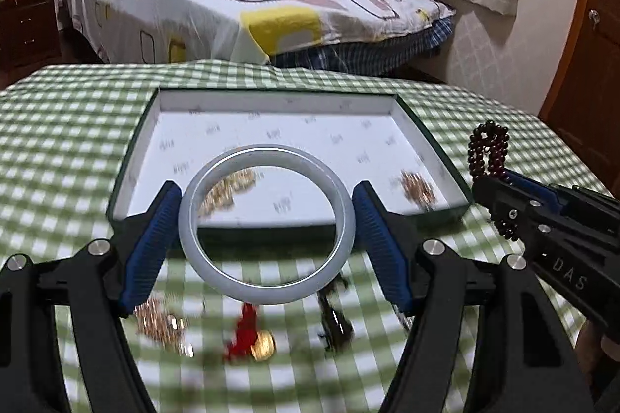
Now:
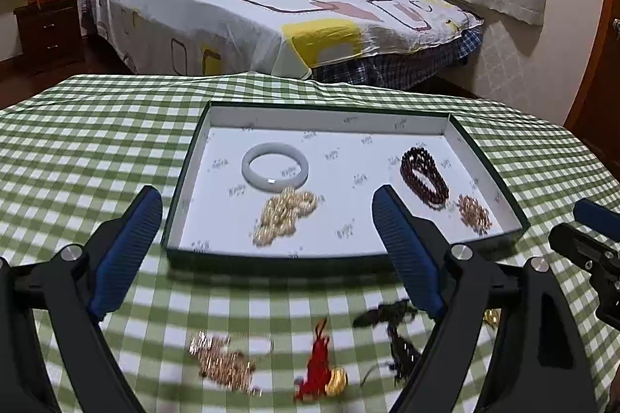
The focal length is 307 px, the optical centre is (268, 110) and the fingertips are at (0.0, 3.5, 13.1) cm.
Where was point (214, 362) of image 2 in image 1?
[150, 321]
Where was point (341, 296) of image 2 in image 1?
[273, 263]
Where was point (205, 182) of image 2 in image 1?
[152, 161]
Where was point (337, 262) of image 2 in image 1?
[270, 231]
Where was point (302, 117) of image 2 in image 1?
[246, 99]
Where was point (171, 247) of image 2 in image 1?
[116, 218]
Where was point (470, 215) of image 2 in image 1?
[414, 191]
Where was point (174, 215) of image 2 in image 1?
[119, 189]
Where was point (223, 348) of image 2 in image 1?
[159, 308]
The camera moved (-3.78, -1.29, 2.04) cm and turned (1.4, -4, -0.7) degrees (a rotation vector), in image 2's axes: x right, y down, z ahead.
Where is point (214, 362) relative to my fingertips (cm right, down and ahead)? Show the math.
Match in image 1: (150, 321)
Lens distortion: too large to triangulate
Estimated depth ≈ 14.4 cm
Right of the camera ≈ -3.4 cm
Down from the camera ≈ 16.1 cm
From the fingertips = (right, down, depth) − fingertips = (-3.4, 16.1, 14.4) − (0.0, 3.5, 13.1) = (-3.4, 12.6, 1.3) cm
Is that point where the fingertips would close? no
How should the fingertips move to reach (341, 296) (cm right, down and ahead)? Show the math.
Match in image 1: (273, 263)
Lens distortion: too large to triangulate
Estimated depth ≈ 19.5 cm
Right of the camera ≈ 5.5 cm
Down from the camera ≈ 14.0 cm
From the fingertips = (right, down, depth) − fingertips = (5.5, 14.0, 19.5) − (0.0, 3.5, 13.1) = (5.5, 10.5, 6.4) cm
Is that point where the fingertips would close? no
